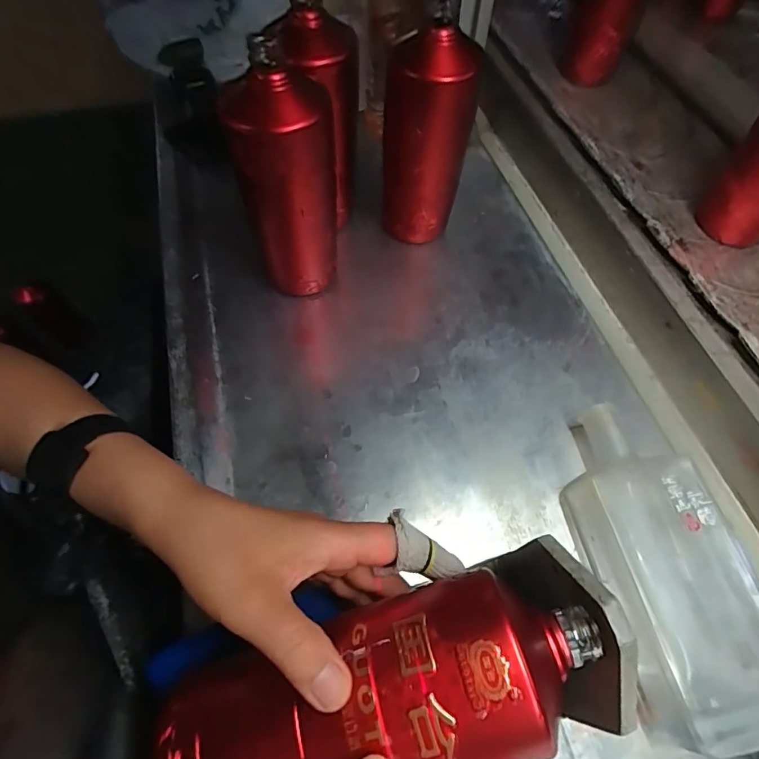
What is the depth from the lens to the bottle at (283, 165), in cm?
39.1
